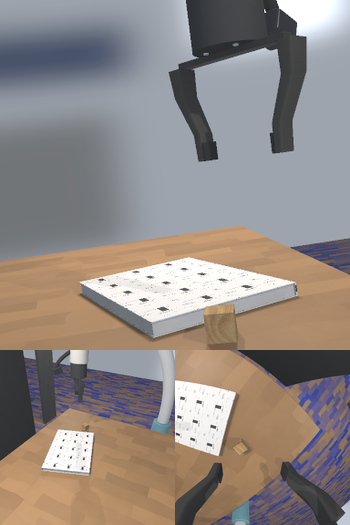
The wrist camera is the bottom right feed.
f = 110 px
TCP aim correction toward the book:
left: 142 mm, then up: 55 mm
sideways alignment to the cube:
left: 18 mm
the cube forward offset from fingertips along the approach axis:
129 mm
